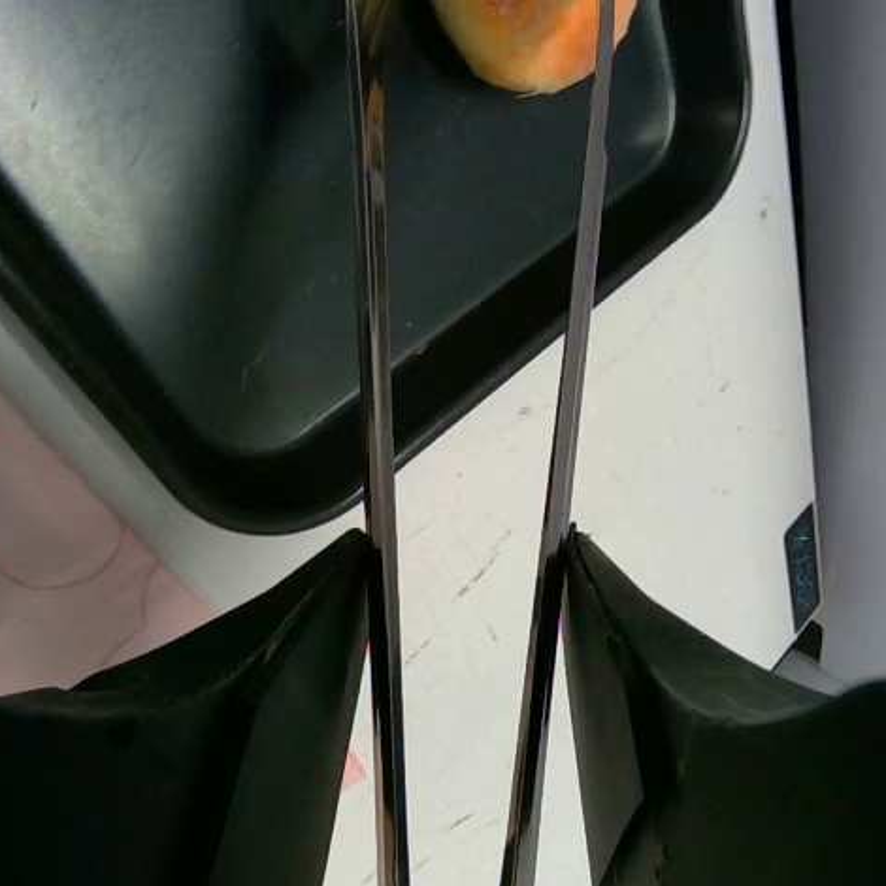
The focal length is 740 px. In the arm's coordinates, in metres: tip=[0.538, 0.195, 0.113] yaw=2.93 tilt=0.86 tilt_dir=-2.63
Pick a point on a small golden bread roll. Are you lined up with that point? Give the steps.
Small golden bread roll: at (525, 46)
Where the gripper would land, going straight down: (273, 436)
Offset right in the image ~ 0.064 m
Offset up in the image ~ 0.103 m
Image right, in the arm's axes = (cos(yaw), sin(yaw)) = (cos(2.93), sin(2.93)) = (-0.978, 0.210)
Image up, in the arm's axes = (-sin(yaw), cos(yaw)) = (-0.210, -0.978)
Move = offset right * image right + offset up * image up = 0.064 * (-0.978, 0.210) + 0.103 * (-0.210, -0.978) = (-0.084, -0.087) m
Target = tip + move = (0.538, 0.195) + (-0.084, -0.087) = (0.454, 0.108) m
Distance to move = sqrt((-0.084)**2 + (-0.087)**2) = 0.121 m
Lined up (within 0.02 m)? 0.121 >= 0.02, so no
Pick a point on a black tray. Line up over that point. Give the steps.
Black tray: at (140, 227)
Where the gripper would land, going straight down: (273, 436)
Offset right in the image ~ -0.028 m
Offset up in the image ~ 0.059 m
Image right, in the arm's axes = (cos(yaw), sin(yaw)) = (cos(2.93), sin(2.93)) = (-0.978, 0.210)
Image up, in the arm's axes = (-sin(yaw), cos(yaw)) = (-0.210, -0.978)
Move = offset right * image right + offset up * image up = -0.028 * (-0.978, 0.210) + 0.059 * (-0.210, -0.978) = (0.015, -0.064) m
Target = tip + move = (0.538, 0.195) + (0.015, -0.064) = (0.553, 0.131) m
Distance to move = sqrt(0.015**2 + (-0.064)**2) = 0.066 m
Lined up already (within 0.02 m)? 0.066 >= 0.02, so no
